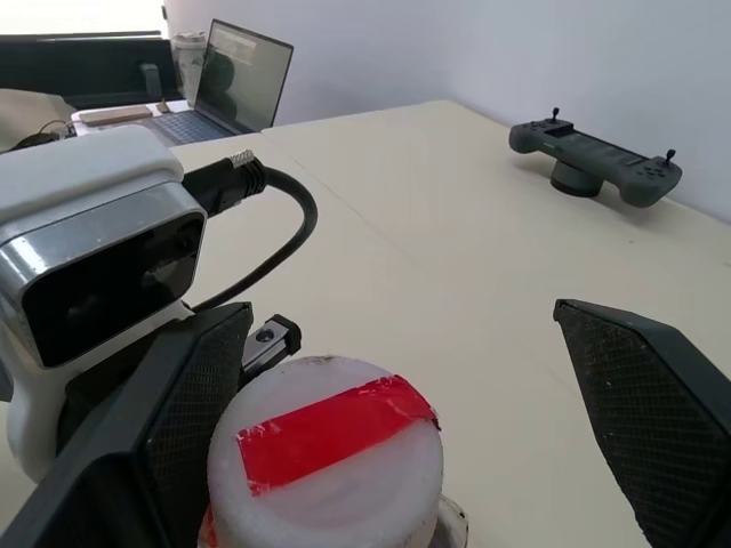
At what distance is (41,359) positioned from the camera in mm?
98

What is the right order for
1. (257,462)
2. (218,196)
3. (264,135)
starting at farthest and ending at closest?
(264,135) → (218,196) → (257,462)

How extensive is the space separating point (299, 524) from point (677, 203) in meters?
0.668

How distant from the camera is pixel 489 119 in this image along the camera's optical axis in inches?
30.64

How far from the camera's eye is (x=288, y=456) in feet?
0.232

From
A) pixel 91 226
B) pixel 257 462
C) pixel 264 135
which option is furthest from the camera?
pixel 264 135

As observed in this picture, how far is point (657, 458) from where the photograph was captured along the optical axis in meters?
0.068

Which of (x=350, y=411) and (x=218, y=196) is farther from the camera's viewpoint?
(x=218, y=196)

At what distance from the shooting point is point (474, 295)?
0.407 metres

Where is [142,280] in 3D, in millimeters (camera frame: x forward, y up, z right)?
(108, -2, -52)

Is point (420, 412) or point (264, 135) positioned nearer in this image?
point (420, 412)

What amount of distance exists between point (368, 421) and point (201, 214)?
0.064m

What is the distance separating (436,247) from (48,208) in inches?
15.84

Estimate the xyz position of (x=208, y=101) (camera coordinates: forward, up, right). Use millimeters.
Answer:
(1065, 411, -360)

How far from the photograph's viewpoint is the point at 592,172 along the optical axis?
0.543 m

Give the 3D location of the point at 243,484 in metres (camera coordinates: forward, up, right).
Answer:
(0.068, -0.032, -0.018)

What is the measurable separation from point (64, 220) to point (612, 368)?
110 millimetres

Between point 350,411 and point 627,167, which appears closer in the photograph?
point 350,411

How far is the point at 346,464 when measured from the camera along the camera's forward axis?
71 millimetres

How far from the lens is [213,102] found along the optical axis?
1.057 m

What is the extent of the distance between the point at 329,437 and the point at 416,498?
1.9cm

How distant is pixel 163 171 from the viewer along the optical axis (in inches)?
4.22
